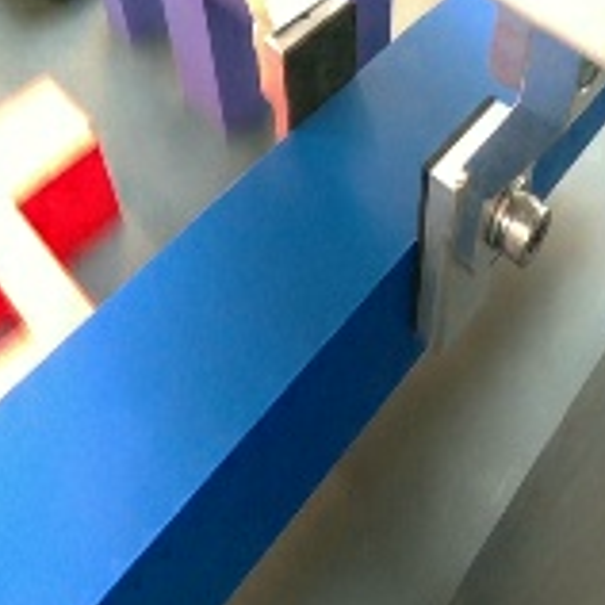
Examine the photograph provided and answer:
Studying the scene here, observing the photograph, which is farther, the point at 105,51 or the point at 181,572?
the point at 105,51

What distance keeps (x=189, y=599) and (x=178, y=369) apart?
0.102 ft

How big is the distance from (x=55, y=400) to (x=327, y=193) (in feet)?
0.199

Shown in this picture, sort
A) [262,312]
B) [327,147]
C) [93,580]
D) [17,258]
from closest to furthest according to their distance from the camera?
[93,580]
[262,312]
[327,147]
[17,258]

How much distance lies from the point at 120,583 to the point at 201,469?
1.8 centimetres

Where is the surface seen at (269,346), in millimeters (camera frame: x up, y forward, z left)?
(-6, 109, 6)

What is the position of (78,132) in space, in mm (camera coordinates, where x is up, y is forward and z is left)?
(43, 211, 75)

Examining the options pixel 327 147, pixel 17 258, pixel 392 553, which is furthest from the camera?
pixel 17 258

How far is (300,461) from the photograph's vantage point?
0.118 metres

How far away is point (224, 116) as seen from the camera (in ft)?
0.805

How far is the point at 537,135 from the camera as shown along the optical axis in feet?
0.350

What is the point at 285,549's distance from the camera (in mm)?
161

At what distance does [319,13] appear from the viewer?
0.132 meters

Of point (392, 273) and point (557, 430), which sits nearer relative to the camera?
point (392, 273)

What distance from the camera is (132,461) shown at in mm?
99

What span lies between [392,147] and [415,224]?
0.061ft

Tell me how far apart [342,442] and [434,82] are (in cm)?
6.8

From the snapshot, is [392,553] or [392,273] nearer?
[392,273]

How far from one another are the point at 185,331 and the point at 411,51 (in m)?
0.080

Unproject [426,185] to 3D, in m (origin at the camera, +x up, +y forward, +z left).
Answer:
(0.016, 0.110, -0.023)

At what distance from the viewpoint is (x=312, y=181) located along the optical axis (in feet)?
0.425

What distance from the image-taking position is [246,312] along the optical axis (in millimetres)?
113

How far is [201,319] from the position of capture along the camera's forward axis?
0.371ft
